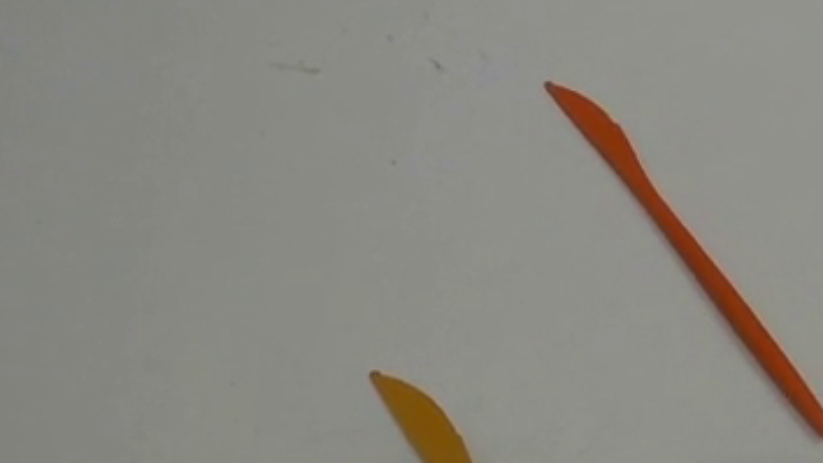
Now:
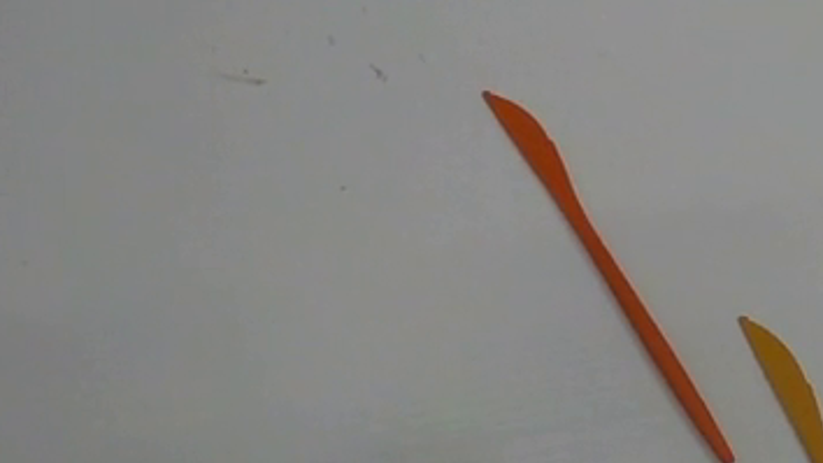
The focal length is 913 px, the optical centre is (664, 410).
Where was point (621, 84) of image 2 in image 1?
[689, 82]
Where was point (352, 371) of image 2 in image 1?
[394, 335]
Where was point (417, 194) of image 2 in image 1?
[475, 171]
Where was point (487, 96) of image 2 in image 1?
[549, 86]
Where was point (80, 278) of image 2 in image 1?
[101, 241]
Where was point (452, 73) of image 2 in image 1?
[514, 69]
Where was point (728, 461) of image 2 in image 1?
out of view
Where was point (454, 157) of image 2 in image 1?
[515, 139]
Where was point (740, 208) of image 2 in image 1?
[820, 189]
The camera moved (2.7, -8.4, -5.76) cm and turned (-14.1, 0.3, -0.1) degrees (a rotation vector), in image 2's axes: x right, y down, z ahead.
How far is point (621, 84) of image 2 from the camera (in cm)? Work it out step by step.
In image 1: (689, 82)
Lens distortion: small
With the camera's turn undone = (689, 82) rotated by (14.1, -0.3, 0.1) degrees = (688, -202)
Parallax in y = -202 - 84 = -286 px
Pixels from centre = -202 - 410 = -612 px
Depth = (focal length * move down - pixels from centre * move ahead) / parallax = (913 * (-8.4) - (-612) * (-5.76)) / (-286) = (-7669.2 - 3525.12) / (-286) = -11194.32 / (-286) = 39.1 cm
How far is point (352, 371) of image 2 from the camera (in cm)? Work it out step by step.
In image 1: (394, 335)
Lens distortion: small
With the camera's turn undone = (394, 335) rotated by (14.1, -0.3, 0.1) degrees = (375, 98)
Parallax in y = 98 - 371 = -273 px
Pixels from centre = 98 - 410 = -312 px
Depth = (focal length * move down - pixels from centre * move ahead) / parallax = (913 * (-8.4) - (-312) * (-5.76)) / (-273) = (-7669.2 - 1797.12) / (-273) = -9466.32 / (-273) = 34.7 cm
